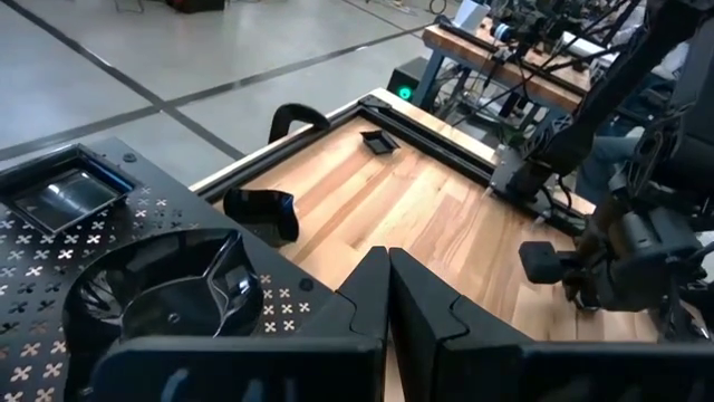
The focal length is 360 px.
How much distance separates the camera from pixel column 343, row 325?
6.1 cm.
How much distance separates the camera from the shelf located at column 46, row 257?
20.5 cm.
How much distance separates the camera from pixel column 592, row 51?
170.9 cm.
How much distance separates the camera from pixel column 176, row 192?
27.0 cm.
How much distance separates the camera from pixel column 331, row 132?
69.8 cm.
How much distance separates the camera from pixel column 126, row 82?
212.1 cm.
